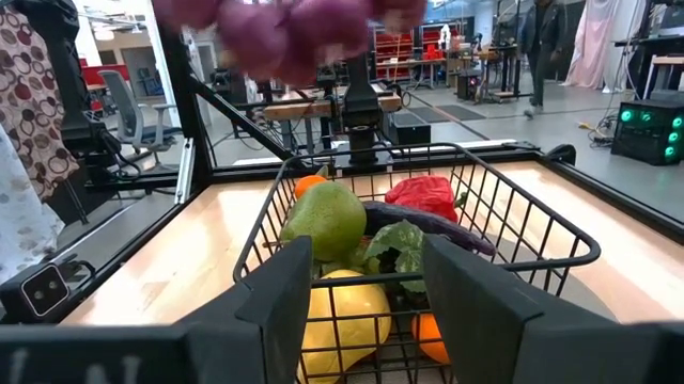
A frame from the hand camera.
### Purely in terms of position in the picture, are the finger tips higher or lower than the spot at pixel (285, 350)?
higher

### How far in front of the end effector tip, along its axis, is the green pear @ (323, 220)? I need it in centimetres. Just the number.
18.2

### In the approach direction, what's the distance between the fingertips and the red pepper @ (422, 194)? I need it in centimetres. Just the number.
25.5

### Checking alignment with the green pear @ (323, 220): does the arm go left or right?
left

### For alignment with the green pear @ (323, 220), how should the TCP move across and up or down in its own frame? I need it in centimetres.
left: 2.6, down: 7.6

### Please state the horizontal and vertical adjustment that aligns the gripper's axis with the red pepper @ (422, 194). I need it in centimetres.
right: 8.0, down: 7.9

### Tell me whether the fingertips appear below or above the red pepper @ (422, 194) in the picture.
below

